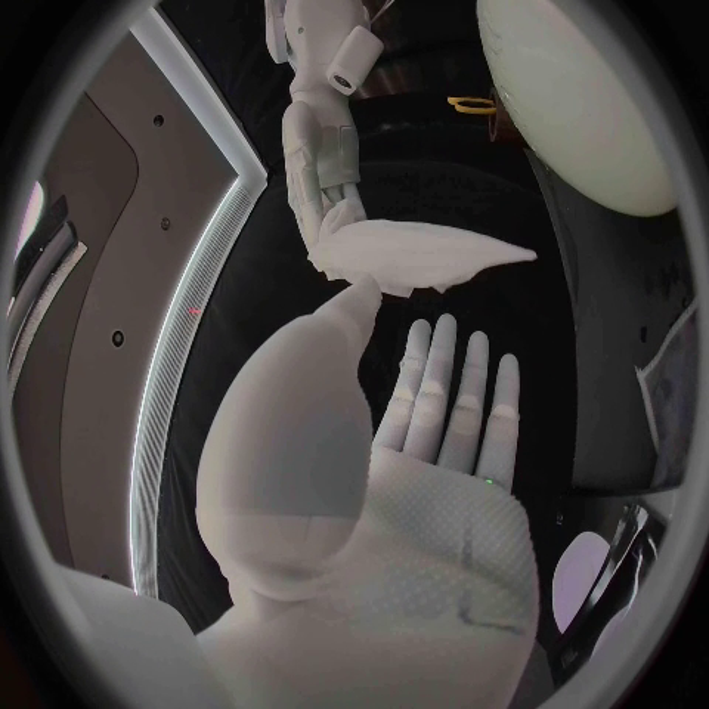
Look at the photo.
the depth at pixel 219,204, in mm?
Pixel 219,204 sits about 1005 millimeters away.

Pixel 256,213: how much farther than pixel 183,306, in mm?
By about 217 millimeters.

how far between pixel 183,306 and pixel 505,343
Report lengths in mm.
It's about 1609 millimeters.

